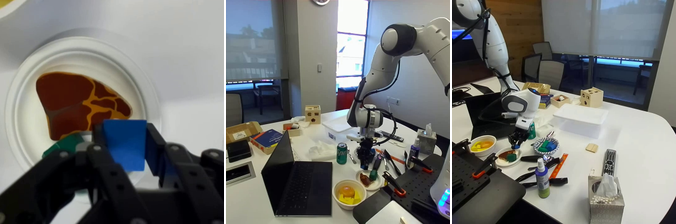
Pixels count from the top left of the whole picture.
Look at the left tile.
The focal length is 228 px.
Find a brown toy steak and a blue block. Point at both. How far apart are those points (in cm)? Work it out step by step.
Brown toy steak: pixel (69, 101), depth: about 20.9 cm
Blue block: pixel (126, 147), depth: about 15.5 cm
Offset in the image plane: about 5.4 cm
Depth offset = 20.9 - 15.5 = 5.4 cm
Straight-line distance = sqrt(offset in the image plane^2 + depth offset^2) = sqrt(5.4^2 + 5.4^2) = 7.6 cm
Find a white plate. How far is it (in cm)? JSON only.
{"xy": [27, 107], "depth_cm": 23.2}
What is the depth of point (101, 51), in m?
0.20
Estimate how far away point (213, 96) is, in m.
0.18
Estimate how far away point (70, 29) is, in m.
0.21
